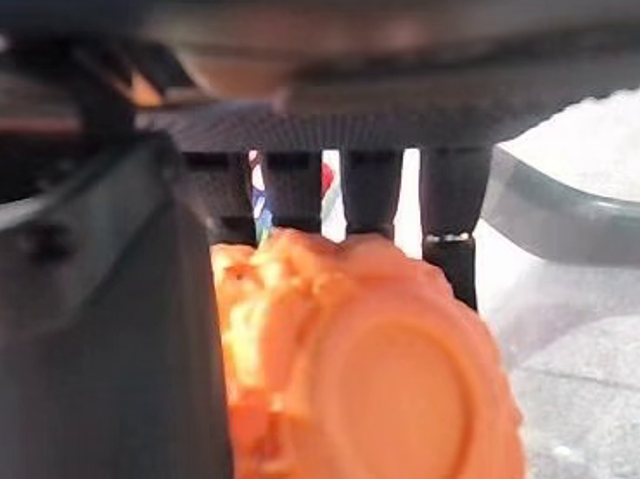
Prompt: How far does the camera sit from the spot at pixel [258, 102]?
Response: 6.7 centimeters.

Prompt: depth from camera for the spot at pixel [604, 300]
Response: 63.8 centimeters.

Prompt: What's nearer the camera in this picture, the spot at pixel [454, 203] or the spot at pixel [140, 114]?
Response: The spot at pixel [140, 114].

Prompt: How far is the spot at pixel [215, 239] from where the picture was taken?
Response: 13.7 centimeters.

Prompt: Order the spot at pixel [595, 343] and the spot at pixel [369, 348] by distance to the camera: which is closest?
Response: The spot at pixel [369, 348].

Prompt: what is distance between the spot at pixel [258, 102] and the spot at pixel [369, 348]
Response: 5.9 centimeters.

